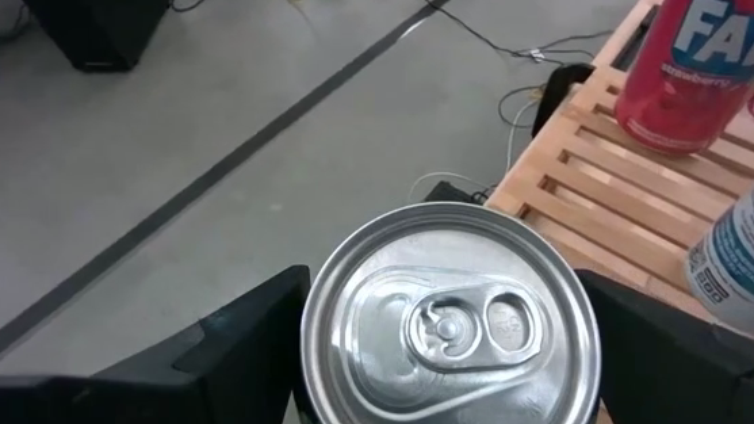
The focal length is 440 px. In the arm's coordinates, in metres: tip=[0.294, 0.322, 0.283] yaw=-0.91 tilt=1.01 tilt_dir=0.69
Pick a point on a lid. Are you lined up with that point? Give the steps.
Lid: at (448, 339)
Spot straight below the gripper: (441, 286)
Error right in the picture ≈ 0.000 m
Error up in the picture ≈ -0.021 m
Picture right, in the arm's axes = (cos(yaw), sin(yaw)) = (cos(-0.91), sin(-0.91)) = (0.614, -0.790)
Picture up, in the arm's axes = (-sin(yaw), cos(yaw)) = (0.790, 0.614)
Move = error right * picture right + error up * picture up = 0.000 * (0.614, -0.790) + (-0.021) * (0.790, 0.614) = (-0.017, -0.013) m
Goal = tip + move = (0.294, 0.322) + (-0.017, -0.013) = (0.277, 0.309) m
Distance to move = sqrt((-0.017)^2 + (-0.013)^2) = 0.021 m
Lined up (within 0.02 m)? 0.021 >= 0.02, so no
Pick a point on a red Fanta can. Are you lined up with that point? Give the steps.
Red Fanta can: at (741, 7)
Spot straight below the gripper: (441, 286)
Error right in the picture ≈ 0.145 m
Error up in the picture ≈ 0.142 m
Picture right, in the arm's axes = (cos(yaw), sin(yaw)) = (cos(-0.91), sin(-0.91)) = (0.614, -0.790)
Picture up, in the arm's axes = (-sin(yaw), cos(yaw)) = (0.790, 0.614)
Move = error right * picture right + error up * picture up = 0.145 * (0.614, -0.790) + 0.142 * (0.790, 0.614) = (0.201, -0.027) m
Goal = tip + move = (0.294, 0.322) + (0.201, -0.027) = (0.495, 0.295) m
Distance to move = sqrt(0.201^2 + (-0.027)^2) = 0.203 m
Lined up (within 0.02 m)? 0.203 >= 0.02, so no
